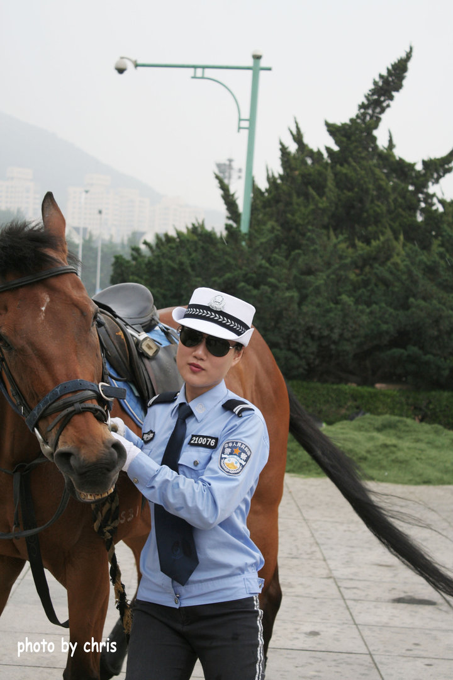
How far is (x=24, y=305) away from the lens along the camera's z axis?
2.05 metres

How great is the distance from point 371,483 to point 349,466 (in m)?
4.20

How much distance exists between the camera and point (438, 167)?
16.8m

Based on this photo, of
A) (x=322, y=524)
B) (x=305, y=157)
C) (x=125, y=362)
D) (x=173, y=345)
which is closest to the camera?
(x=125, y=362)

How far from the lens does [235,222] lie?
55.0 feet

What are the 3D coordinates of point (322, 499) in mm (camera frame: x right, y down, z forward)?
(1029, 1711, 7473)

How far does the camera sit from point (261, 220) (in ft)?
50.3

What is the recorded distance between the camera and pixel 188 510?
185 centimetres

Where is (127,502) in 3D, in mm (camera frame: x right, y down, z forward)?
(-377, 618, 2648)

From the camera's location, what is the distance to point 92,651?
8.23 feet

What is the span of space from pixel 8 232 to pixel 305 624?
3.06 m

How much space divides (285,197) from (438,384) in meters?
6.09

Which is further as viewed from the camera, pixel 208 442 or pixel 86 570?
pixel 86 570

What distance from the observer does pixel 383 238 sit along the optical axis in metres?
14.5

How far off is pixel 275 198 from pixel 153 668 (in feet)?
50.1

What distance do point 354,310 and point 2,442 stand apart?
30.5 ft

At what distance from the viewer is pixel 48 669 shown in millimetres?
3445

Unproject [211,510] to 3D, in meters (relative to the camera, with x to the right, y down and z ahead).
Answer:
(-0.04, 0.45, 1.86)

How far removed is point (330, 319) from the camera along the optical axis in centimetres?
1104

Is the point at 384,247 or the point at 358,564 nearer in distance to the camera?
the point at 358,564

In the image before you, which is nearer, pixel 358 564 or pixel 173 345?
pixel 173 345

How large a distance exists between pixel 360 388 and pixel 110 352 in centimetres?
941

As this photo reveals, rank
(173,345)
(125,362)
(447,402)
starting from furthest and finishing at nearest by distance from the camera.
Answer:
1. (447,402)
2. (173,345)
3. (125,362)
